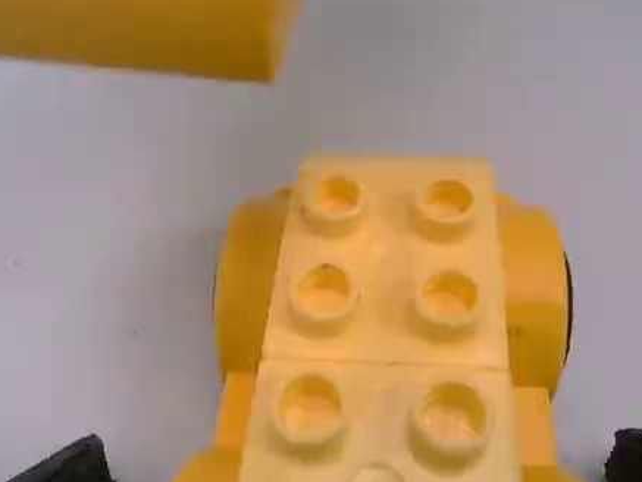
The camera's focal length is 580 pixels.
What distance is point x=392, y=193 from the camera at (cm)?
Answer: About 8.8 centimeters.
Which has the larger distance to the camera, point x=326, y=462 or point x=235, y=238?
Answer: Point x=235, y=238.
The yellow chassis at pixel x=382, y=406 is how far from point x=135, y=266 (cm)?
Answer: About 8.4 centimeters.
Which one's nearer, point x=135, y=266 or the yellow chassis at pixel x=382, y=406?
Answer: The yellow chassis at pixel x=382, y=406.
Is point x=271, y=479 in excess of 20 centimeters from the lens? Answer yes or no.
Answer: No.
Tell me the distance from the viewpoint to point x=566, y=304. In cm, please.
Answer: About 8.6 centimeters.
